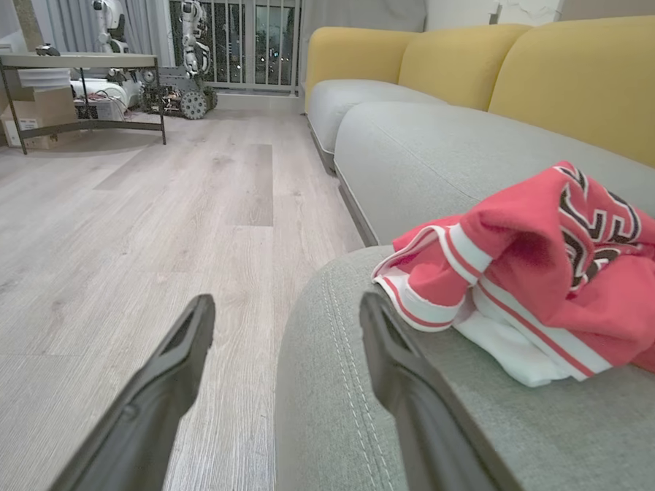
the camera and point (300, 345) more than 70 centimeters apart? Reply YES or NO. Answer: NO
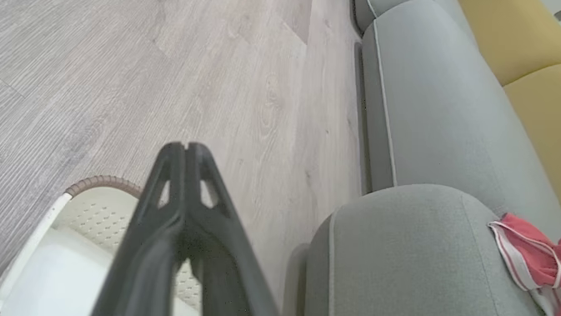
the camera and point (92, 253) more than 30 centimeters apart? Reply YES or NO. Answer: YES
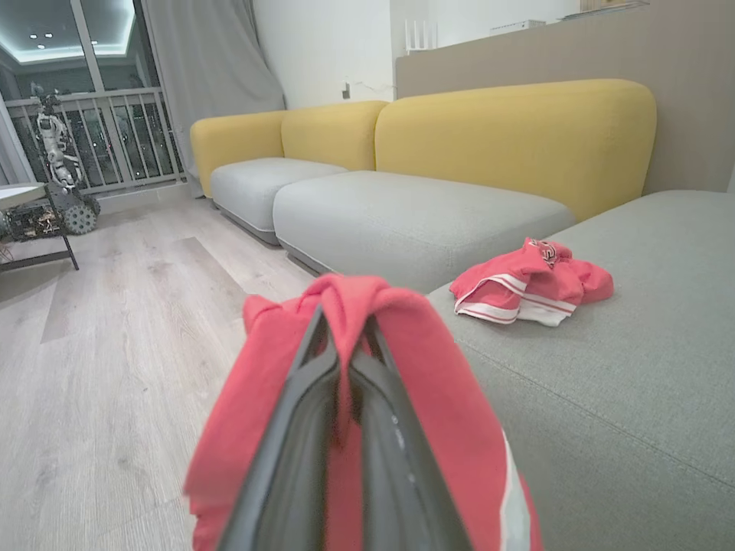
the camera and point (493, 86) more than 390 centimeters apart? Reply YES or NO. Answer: NO
